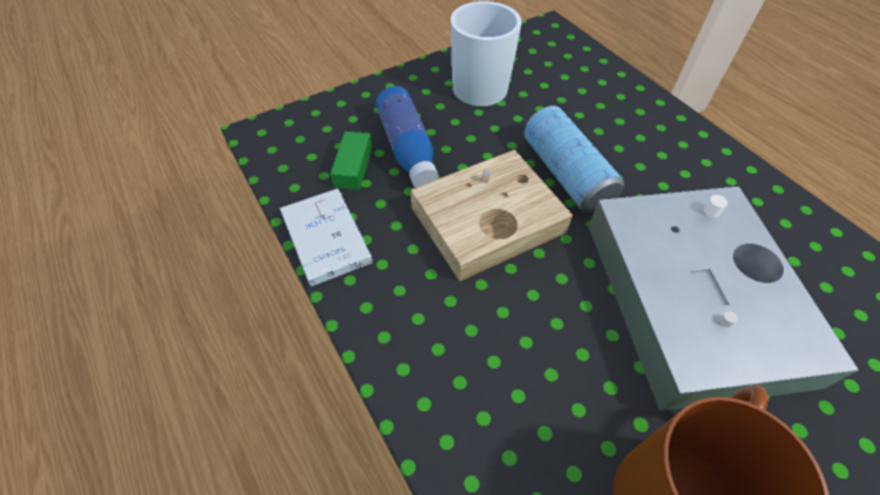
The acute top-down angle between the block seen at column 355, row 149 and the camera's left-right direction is 83 degrees.
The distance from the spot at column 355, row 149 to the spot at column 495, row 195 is 17.8 centimeters.
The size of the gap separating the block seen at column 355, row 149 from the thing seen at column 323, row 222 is 1.2 centimeters.
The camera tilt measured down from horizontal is 54 degrees.
